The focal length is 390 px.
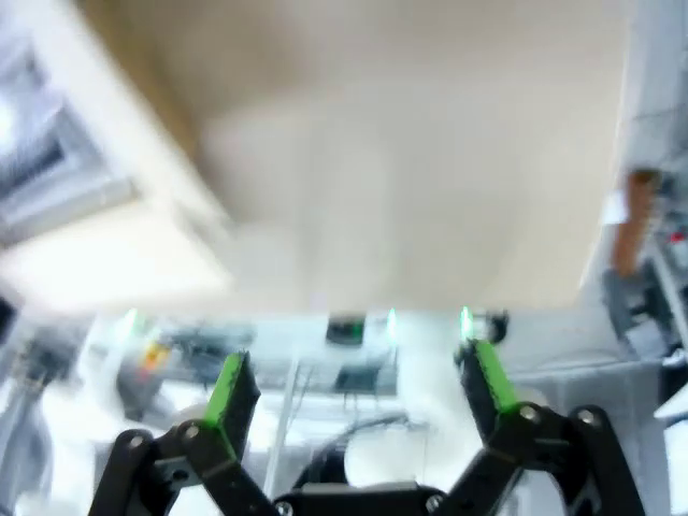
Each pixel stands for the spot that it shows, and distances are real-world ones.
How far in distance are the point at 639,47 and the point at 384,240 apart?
355 millimetres

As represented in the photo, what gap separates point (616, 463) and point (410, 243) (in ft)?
1.330

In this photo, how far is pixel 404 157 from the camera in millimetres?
371

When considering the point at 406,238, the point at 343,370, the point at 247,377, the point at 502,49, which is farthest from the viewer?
the point at 343,370

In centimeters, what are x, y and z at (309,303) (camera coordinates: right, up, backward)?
(-5.5, -5.7, -60.5)

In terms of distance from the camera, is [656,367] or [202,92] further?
[656,367]

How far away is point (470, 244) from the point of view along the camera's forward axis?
0.457 m

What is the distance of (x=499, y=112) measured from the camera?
1.038ft

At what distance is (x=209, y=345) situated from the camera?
111.2 cm

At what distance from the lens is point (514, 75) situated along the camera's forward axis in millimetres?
286

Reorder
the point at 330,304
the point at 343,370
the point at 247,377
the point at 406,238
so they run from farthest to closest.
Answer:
the point at 343,370 → the point at 330,304 → the point at 406,238 → the point at 247,377

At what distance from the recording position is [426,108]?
325 millimetres

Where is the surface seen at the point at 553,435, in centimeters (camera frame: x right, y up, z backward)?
(5.6, -4.5, -8.8)

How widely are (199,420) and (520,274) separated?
1.566 ft

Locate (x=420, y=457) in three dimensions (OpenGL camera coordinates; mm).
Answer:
(116, -289, -541)

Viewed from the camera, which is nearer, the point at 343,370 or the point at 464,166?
the point at 464,166

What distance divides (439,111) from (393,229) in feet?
0.530

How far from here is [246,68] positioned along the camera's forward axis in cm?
30.8

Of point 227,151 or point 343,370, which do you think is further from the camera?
point 343,370

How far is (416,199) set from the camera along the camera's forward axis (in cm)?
41.1

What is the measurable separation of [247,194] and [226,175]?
3.4 centimetres

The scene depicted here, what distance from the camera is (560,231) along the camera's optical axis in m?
0.418

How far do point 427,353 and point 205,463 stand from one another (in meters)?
0.601
